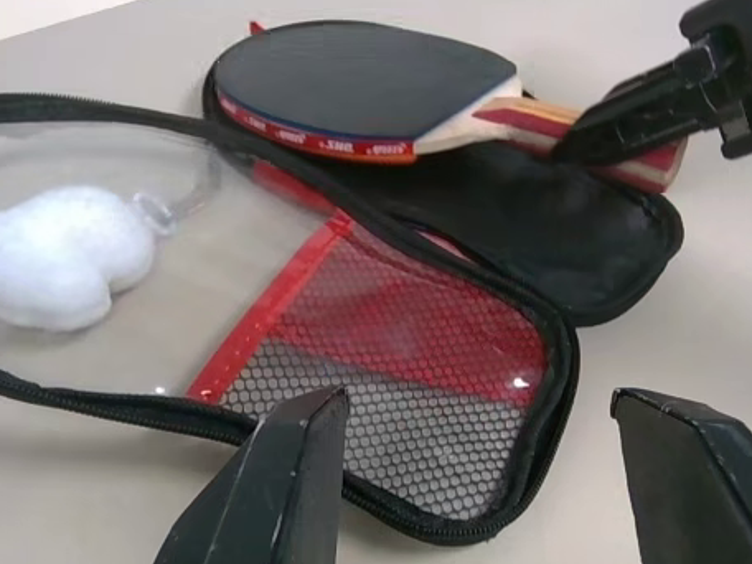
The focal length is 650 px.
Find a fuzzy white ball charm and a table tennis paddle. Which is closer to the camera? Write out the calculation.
Fuzzy white ball charm: at (45, 261), depth ≈ 20.5 cm
Table tennis paddle: at (404, 108), depth ≈ 30.4 cm
Depths: 20.5 < 30.4
Closer to the camera: fuzzy white ball charm
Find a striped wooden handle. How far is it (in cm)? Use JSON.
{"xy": [536, 124], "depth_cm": 30.5}
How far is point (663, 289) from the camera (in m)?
0.290
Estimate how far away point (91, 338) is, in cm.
22.6
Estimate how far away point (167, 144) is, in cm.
30.6
